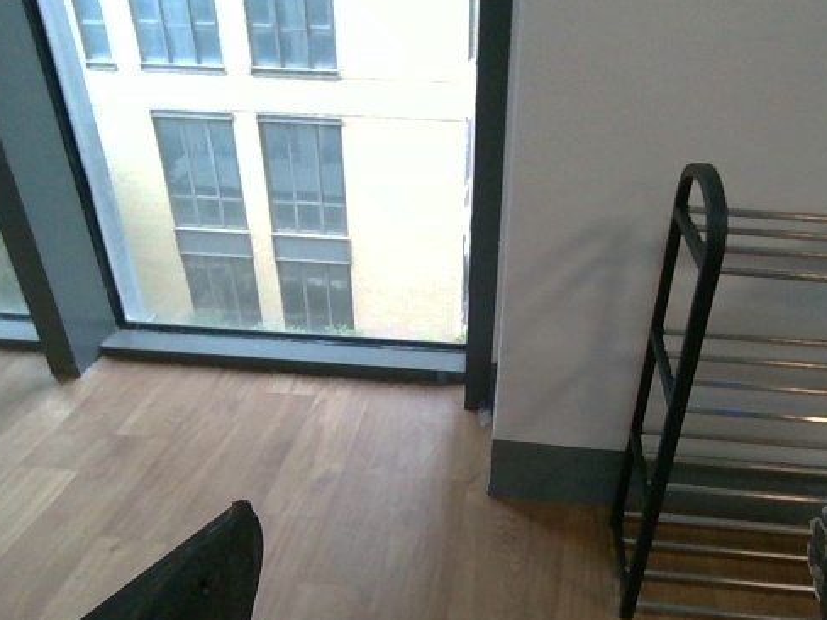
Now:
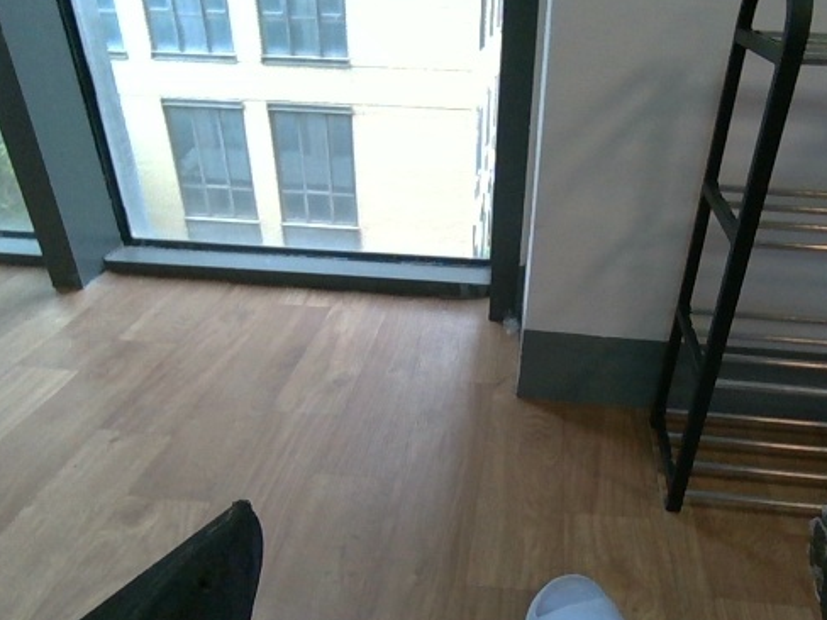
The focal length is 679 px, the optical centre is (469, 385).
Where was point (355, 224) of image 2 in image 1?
[346, 238]
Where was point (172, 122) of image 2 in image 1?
[161, 133]
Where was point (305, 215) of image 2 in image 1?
[296, 226]
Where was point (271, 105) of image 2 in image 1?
[261, 117]
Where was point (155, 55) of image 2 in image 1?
[144, 66]
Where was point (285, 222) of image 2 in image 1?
[276, 233]
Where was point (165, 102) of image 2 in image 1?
[154, 113]
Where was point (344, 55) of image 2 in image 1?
[334, 67]
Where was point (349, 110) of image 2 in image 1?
[339, 122]
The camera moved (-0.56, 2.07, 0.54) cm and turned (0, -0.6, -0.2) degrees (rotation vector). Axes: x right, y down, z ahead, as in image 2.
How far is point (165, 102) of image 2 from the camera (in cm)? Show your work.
In image 1: (154, 113)
Lens distortion: small
With the camera's turn undone = (154, 113) rotated by (0, 0.6, 0.2) degrees = (164, 113)
Shift in y = 113 - 102 = 11 px
Pixels from centre = 113 - 385 = -272 px
Depth = (focal length * move down - pixels from centre * move ahead) / shift = (679 * 2.07 - (-272) * 0.54) / 11 = (1405.53 - (-146.88)) / 11 = 1552.41 / 11 = 141.1 cm
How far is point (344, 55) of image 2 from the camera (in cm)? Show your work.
In image 1: (334, 67)
Lens distortion: small
With the camera's turn undone = (334, 67) rotated by (0, 0.6, 0.2) degrees = (342, 67)
Shift in y = 67 - 55 = 12 px
Pixels from centre = 67 - 385 = -318 px
Depth = (focal length * move down - pixels from centre * move ahead) / shift = (679 * 2.07 - (-318) * 0.54) / 12 = (1405.53 - (-171.72)) / 12 = 1577.25 / 12 = 131.4 cm
